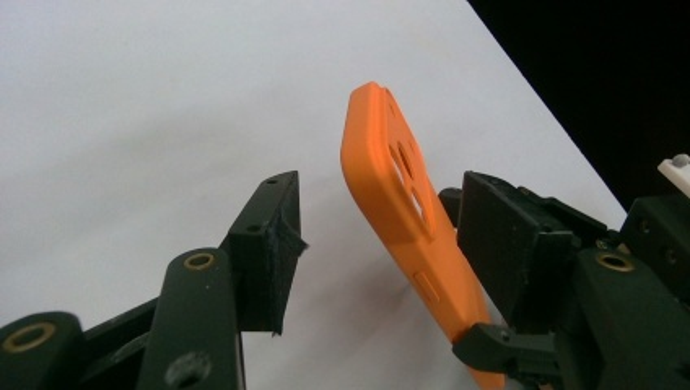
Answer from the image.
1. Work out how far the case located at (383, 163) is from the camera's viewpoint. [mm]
Looks like 103 mm.
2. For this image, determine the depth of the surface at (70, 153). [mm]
I'd estimate 189 mm.
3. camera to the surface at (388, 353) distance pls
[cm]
I'd say 23.0 cm.
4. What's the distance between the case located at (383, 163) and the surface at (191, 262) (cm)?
~5.8 cm
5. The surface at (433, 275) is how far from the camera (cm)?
Roughly 12.3 cm from the viewpoint.
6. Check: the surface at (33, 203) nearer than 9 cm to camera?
no
